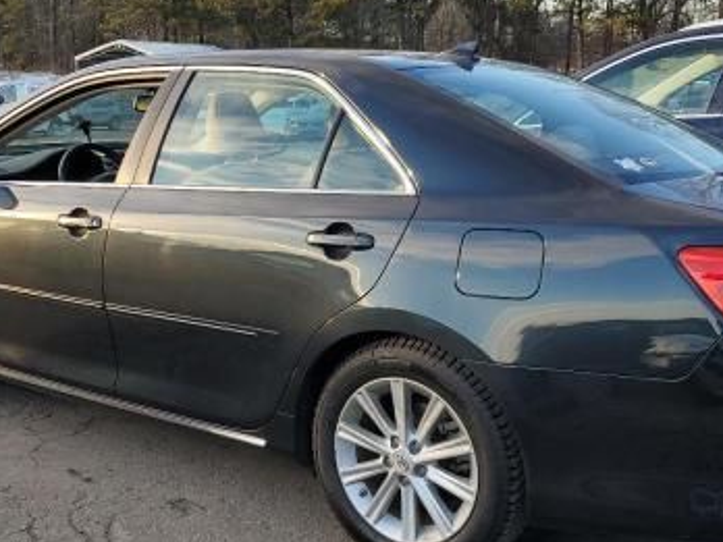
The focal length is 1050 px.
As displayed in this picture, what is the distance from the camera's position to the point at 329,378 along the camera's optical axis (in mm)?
3289

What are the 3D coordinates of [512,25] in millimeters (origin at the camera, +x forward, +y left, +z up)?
(44432, -6287, 10214)

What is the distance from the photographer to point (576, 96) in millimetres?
3733

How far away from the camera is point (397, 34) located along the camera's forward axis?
148 ft

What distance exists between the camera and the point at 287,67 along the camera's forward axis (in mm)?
3584

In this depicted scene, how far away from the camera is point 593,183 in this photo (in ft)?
9.51

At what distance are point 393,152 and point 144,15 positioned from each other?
158ft

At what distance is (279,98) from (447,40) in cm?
4116

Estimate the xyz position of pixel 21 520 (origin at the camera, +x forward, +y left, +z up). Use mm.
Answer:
(3499, 1142, -838)

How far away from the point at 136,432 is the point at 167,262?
1070 mm

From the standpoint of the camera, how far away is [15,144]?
4.59 m

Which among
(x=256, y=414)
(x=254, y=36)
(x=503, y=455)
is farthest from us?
(x=254, y=36)

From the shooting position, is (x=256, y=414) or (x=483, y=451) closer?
(x=483, y=451)

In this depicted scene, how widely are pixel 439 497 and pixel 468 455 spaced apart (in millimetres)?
181

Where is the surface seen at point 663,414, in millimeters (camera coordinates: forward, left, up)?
(2665, -769, -365)

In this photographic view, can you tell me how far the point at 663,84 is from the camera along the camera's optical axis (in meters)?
6.06

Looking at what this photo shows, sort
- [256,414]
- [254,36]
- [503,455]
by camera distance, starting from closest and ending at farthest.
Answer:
[503,455] → [256,414] → [254,36]

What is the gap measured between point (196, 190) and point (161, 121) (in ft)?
1.21

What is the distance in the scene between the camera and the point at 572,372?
2.75 meters

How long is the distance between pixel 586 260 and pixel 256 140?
1.32 m

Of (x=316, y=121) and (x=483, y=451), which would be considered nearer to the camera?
(x=483, y=451)

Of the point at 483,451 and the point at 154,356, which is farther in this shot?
the point at 154,356

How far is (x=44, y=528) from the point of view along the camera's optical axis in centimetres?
344
